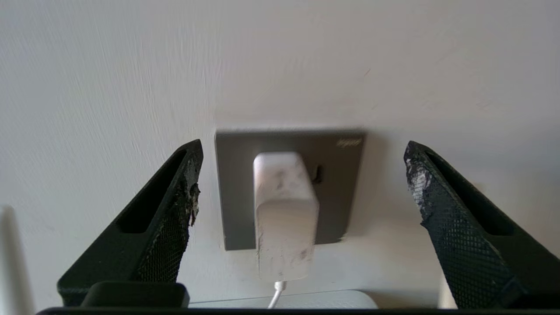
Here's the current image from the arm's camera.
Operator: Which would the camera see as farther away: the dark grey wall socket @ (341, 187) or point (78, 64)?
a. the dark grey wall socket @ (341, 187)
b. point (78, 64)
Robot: a
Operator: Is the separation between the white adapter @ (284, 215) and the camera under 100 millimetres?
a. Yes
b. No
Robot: b
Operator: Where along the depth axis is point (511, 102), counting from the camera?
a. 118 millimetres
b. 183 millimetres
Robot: b
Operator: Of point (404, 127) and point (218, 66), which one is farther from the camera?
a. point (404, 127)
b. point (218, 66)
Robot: a
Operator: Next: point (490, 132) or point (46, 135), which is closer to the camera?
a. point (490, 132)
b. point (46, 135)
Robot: b
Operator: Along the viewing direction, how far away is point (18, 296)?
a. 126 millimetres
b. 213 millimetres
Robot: b
